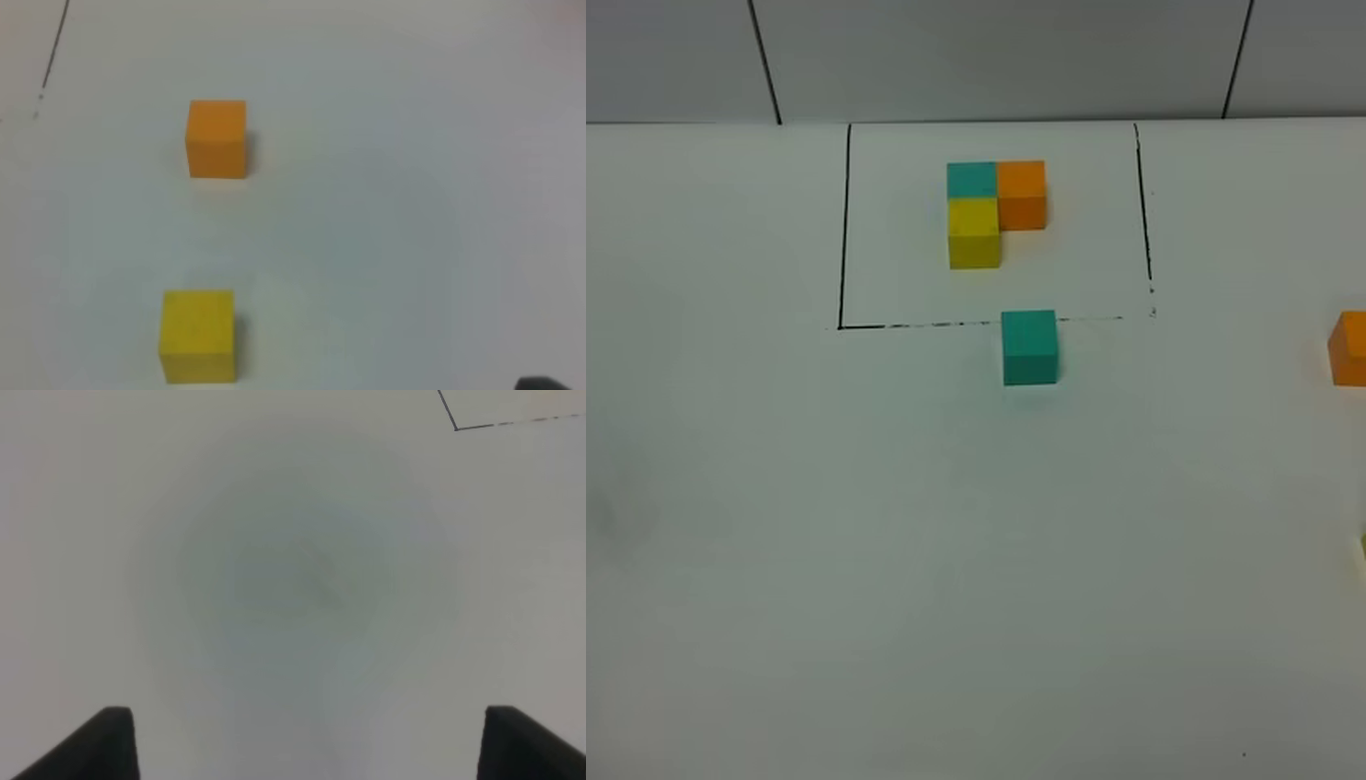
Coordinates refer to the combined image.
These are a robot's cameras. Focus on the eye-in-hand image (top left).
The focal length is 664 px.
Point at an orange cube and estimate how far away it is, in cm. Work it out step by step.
Location: (216, 138)
Edges: (216, 100), (216, 177)
Apparent span = 177 − 100 = 77 px
Actual span ≈ 5.1 cm
Depth = focal length × actual span / apparent span = 664 × 5.1 / 77 = 44.0 cm
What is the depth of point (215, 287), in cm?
41.3
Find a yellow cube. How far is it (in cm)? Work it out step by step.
Location: (199, 334)
Edges: (196, 289), (198, 382)
Apparent span = √((198 − 196)² + (382 − 289)²) = 93 px
Actual span ≈ 5.1 cm
Depth = focal length × actual span / apparent span = 664 × 5.1 / 93 = 36.4 cm
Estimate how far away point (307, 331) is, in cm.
39.6
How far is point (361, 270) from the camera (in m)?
0.42
